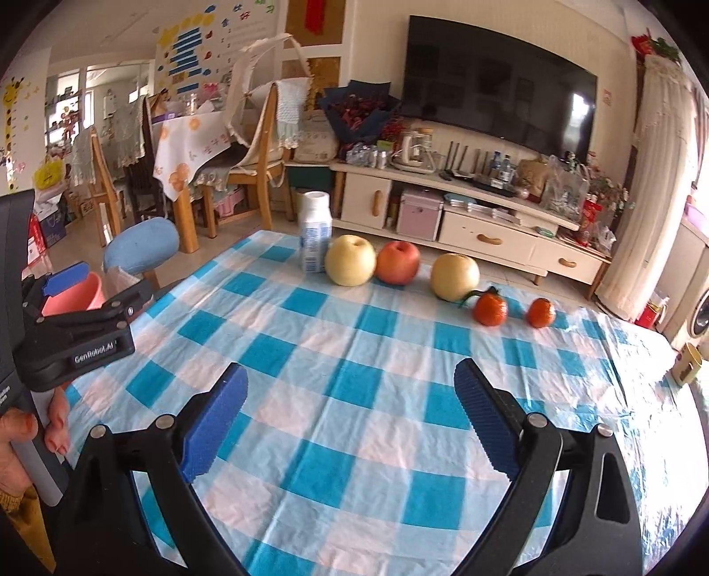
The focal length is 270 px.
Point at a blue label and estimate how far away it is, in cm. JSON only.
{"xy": [315, 232], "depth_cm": 41.9}
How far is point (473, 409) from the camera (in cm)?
9.2
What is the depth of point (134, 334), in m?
0.29
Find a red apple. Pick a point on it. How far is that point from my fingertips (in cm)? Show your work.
Where the fingertips would meet: pixel (352, 363), depth ≈ 12.9 cm
Red apple: pixel (398, 261), depth ≈ 42.5 cm
Forward = object depth − fingertip depth = 42.5 − 12.9 = 29.6 cm
Right of the fingertips ≈ 7.5 cm
Down from the fingertips ≈ -8.0 cm
Distance = √(forward² + right² + down²) = √(29.6² + 7.5² + (-8.0)²) = 31.6 cm
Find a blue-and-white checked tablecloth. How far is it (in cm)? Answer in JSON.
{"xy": [354, 355], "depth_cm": 32.6}
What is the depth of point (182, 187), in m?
1.12
